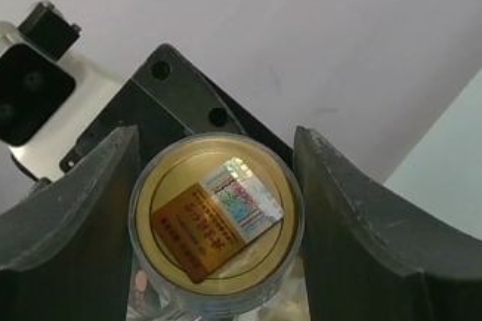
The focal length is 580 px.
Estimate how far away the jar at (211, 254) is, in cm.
12.7
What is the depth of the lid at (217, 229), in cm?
13.0
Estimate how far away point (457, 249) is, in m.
0.07
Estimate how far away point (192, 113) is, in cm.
23.7
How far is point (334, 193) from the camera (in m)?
0.10
